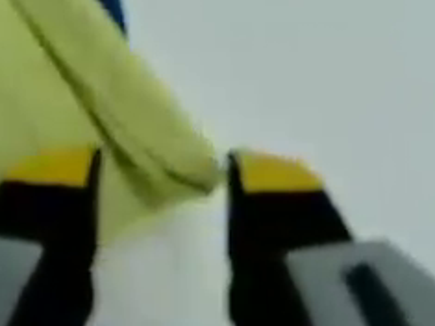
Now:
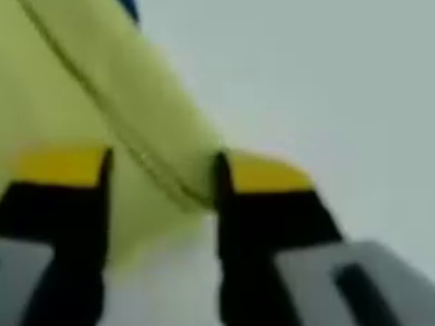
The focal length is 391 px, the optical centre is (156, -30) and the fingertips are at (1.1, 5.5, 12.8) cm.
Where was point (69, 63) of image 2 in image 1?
[64, 72]
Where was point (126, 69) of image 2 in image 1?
[121, 81]
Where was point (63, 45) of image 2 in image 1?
[61, 55]
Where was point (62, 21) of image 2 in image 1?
[60, 32]
